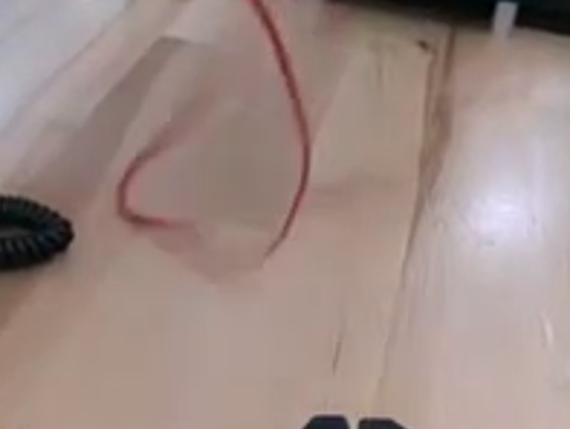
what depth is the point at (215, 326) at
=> 0.287 meters
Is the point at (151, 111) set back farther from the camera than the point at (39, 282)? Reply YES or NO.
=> YES
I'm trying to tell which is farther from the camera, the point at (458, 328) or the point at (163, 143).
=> The point at (163, 143)
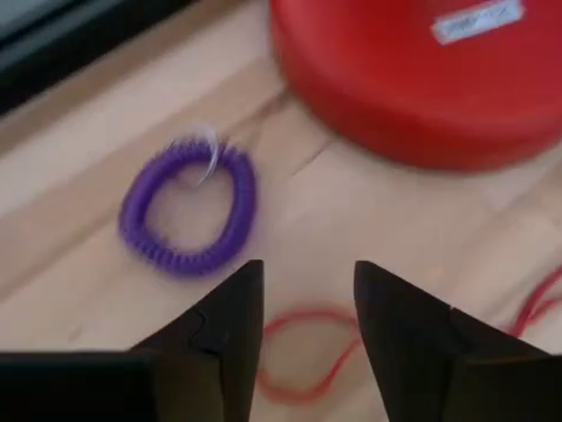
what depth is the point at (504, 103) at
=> 0.129 meters
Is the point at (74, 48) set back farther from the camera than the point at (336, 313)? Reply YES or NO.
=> YES
